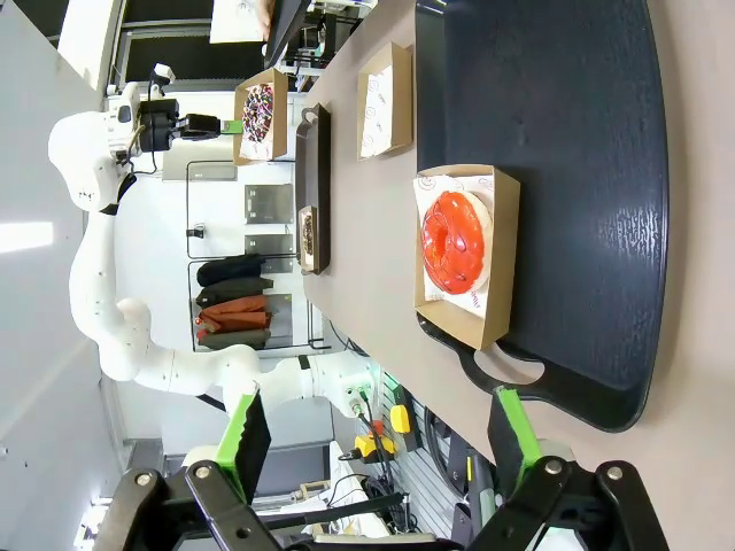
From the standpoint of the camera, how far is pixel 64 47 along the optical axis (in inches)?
114.37

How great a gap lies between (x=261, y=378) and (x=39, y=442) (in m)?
2.582

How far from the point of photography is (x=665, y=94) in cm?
18.1

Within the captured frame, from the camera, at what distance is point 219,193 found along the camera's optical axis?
161.18 inches

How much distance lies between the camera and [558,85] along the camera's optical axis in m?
0.258

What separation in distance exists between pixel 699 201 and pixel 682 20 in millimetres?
110

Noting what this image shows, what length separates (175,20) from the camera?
3.674 metres

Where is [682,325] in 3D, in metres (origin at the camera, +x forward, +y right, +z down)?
(0.188, 0.178, 0.023)

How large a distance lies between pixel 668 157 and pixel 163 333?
4.559 m

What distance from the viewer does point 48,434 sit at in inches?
92.09

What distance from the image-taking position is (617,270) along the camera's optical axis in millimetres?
230

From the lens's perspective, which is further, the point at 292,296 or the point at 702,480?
the point at 292,296

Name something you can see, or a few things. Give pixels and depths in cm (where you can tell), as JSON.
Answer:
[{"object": "empty paper-lined box", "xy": [385, 82]}, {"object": "boxed red donut", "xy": [451, 241], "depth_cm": 35.3}]

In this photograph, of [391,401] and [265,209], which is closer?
[391,401]

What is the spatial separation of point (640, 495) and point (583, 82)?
10.27 inches

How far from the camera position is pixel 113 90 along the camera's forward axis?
141.91 inches

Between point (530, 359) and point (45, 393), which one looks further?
point (45, 393)

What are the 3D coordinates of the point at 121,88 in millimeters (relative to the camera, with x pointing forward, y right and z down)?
(3673, -2738, -2170)
